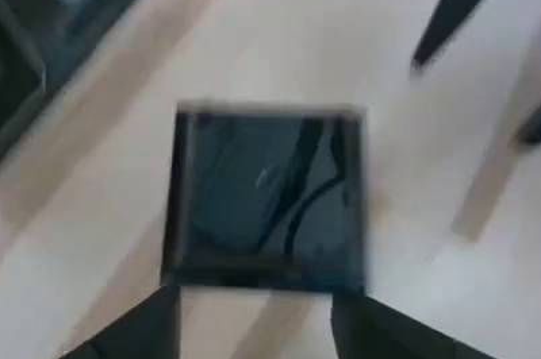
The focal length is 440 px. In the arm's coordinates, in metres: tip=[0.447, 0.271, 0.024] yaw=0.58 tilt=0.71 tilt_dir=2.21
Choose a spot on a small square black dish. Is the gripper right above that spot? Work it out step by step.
Small square black dish: pixel (264, 232)
Where the gripper would land: (255, 315)
Error right in the image ≈ 0.003 m
Error up in the image ≈ 0.024 m
Image right, in the arm's axes = (cos(yaw), sin(yaw)) = (cos(0.58), sin(0.58)) = (0.836, 0.548)
Image up, in the arm's axes = (-sin(yaw), cos(yaw)) = (-0.548, 0.836)
Move = error right · image right + error up · image up = 0.003 · (0.836, 0.548) + 0.024 · (-0.548, 0.836) = (-0.011, 0.022) m
Target = tip + move = (0.447, 0.271) + (-0.011, 0.022) = (0.436, 0.293) m
Distance to move = √((-0.011)² + 0.022²) = 0.025 m
Lined up (within 0.02 m)? 0.025 ≥ 0.02, so no
